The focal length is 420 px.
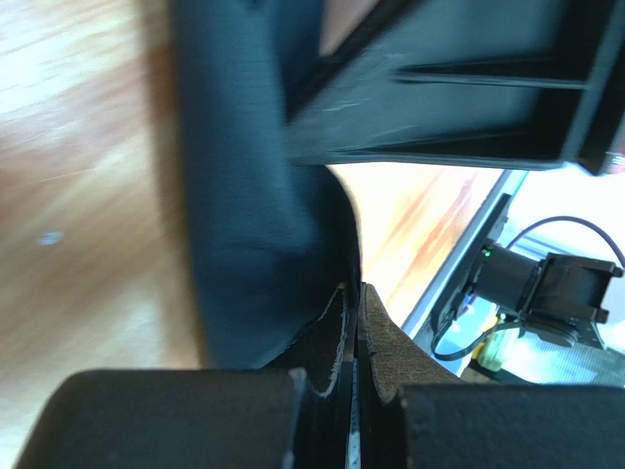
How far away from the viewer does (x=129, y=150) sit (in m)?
0.095

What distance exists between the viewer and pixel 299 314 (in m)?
0.138

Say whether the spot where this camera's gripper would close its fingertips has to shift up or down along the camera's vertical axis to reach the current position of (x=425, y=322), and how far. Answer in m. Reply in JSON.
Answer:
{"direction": "down", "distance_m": 0.065}

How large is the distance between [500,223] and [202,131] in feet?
1.541

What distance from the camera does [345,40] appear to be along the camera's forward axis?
0.358ft

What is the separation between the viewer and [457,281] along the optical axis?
0.416 meters

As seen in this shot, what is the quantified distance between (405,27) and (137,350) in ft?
0.352

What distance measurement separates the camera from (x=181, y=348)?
133 millimetres

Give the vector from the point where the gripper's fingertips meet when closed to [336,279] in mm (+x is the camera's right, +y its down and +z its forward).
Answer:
(-8, -6, -9)

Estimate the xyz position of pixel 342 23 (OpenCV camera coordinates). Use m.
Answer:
(0.010, -0.067, 0.134)

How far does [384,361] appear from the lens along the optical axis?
7.9 cm

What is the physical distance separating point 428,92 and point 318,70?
0.097 ft

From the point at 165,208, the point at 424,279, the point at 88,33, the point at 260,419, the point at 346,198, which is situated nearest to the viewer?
the point at 260,419

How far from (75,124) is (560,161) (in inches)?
4.54

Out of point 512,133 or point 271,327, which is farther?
point 271,327

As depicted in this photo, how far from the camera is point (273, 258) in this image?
0.126 meters

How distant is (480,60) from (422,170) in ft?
0.465

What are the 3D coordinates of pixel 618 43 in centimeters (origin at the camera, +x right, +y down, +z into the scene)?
(7.2, -4.5, 9.1)

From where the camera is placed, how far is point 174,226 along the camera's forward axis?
0.112 m

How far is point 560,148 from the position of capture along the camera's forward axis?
10.9cm

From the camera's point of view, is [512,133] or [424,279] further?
[424,279]

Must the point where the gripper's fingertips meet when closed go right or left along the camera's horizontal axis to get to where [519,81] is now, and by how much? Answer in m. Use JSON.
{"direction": "right", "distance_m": 0.036}

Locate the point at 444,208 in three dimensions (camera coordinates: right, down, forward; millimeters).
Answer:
(100, -20, 311)

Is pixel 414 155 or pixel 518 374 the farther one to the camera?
pixel 518 374

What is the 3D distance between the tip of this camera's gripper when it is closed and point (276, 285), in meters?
0.031

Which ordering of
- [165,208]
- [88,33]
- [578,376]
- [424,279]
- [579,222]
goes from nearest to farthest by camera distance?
[88,33]
[165,208]
[424,279]
[579,222]
[578,376]

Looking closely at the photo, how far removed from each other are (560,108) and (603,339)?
35.3cm
